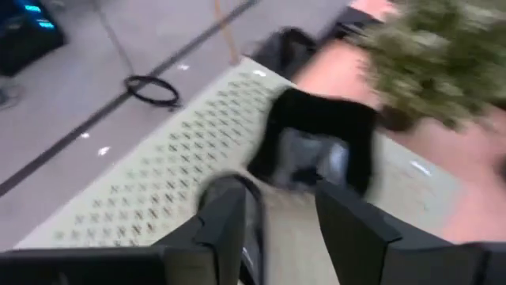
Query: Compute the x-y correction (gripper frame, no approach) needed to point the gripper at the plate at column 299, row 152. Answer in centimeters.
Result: It's 2.6 centimeters right and 2.2 centimeters down.
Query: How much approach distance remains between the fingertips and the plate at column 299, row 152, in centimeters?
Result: Still 10.0 centimeters.
